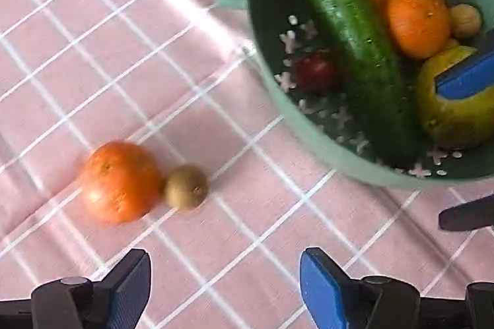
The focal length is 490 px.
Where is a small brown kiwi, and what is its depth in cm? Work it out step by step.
Pixel: (185, 187)
Endpoints: (163, 192), (209, 183)
Span in the image = sqrt((209 - 163)^2 + (192 - 183)^2) = 47 px
Real span: about 2.6 cm
Depth = focal length * real span / span in the image = 490 * 2.6 / 47 = 27.1 cm
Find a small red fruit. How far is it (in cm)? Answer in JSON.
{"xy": [317, 70], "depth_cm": 29.8}
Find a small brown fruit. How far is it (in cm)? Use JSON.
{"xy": [465, 20], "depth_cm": 30.0}
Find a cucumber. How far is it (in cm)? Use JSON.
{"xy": [347, 39], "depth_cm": 26.9}
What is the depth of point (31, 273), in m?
0.272
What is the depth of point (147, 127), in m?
0.307
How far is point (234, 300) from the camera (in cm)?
27.0
